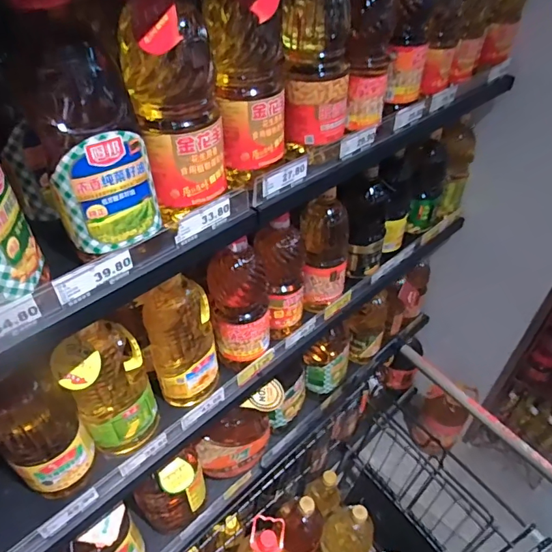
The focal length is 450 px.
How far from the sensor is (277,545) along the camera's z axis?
83.6cm

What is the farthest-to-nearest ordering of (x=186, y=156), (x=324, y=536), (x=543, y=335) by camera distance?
(x=543, y=335), (x=324, y=536), (x=186, y=156)

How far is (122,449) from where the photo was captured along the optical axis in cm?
78.4

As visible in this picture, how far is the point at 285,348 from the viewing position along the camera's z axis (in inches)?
35.50

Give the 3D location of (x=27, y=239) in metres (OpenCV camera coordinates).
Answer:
(-0.254, -0.036, 0.464)

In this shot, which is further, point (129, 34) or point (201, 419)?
point (201, 419)

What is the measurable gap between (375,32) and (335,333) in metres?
0.70

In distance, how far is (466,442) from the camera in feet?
5.43

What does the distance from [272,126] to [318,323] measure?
45.1 cm

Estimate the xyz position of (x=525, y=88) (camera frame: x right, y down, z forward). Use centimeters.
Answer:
(64.1, -47.8, 122.6)

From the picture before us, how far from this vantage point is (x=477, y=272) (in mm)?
1470

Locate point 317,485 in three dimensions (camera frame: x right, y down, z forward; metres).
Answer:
(0.097, 0.498, 1.040)

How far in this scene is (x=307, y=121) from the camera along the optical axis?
0.69 metres

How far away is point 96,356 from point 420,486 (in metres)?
0.69

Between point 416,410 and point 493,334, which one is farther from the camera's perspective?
point 416,410

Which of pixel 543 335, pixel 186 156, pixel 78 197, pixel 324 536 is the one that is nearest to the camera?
pixel 78 197

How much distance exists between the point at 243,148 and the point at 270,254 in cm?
23.3

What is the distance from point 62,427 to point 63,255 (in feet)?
0.85

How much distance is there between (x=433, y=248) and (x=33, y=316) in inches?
42.18

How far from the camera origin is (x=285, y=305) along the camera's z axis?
881 millimetres

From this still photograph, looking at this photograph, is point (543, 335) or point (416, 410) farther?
point (416, 410)

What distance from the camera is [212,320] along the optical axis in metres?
0.81

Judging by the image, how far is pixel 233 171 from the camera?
661mm
